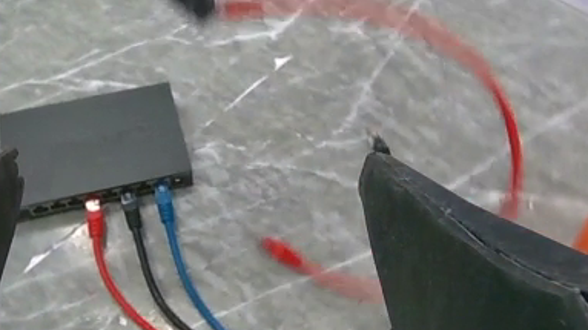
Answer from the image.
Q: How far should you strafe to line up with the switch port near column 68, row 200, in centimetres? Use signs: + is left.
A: 11.3
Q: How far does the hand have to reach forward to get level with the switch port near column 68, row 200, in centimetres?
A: 17.0
